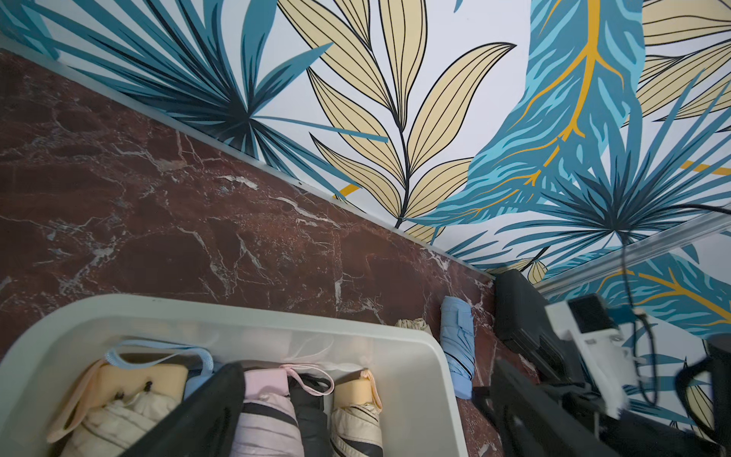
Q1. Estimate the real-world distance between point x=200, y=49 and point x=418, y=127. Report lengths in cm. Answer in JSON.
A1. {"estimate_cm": 32.0}

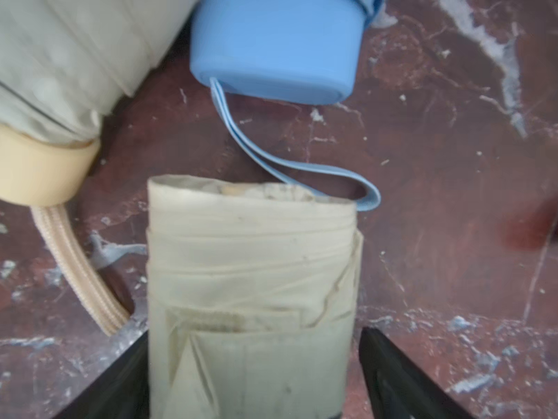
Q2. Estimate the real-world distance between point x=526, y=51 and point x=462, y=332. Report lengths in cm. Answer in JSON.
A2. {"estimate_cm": 12.0}

